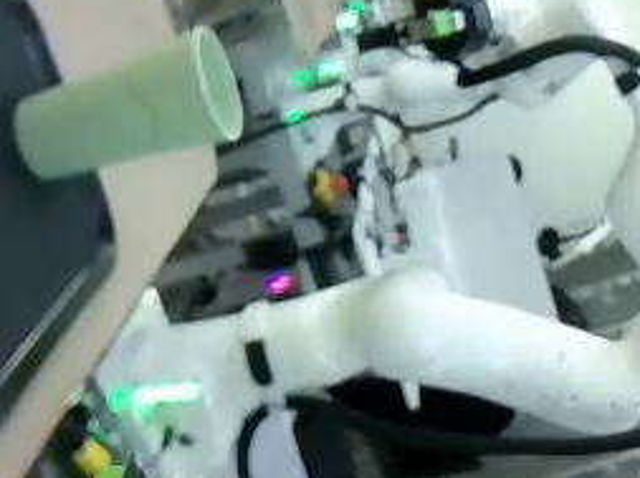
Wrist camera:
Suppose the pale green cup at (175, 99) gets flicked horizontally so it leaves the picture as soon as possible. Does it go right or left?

left

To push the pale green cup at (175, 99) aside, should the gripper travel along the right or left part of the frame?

left

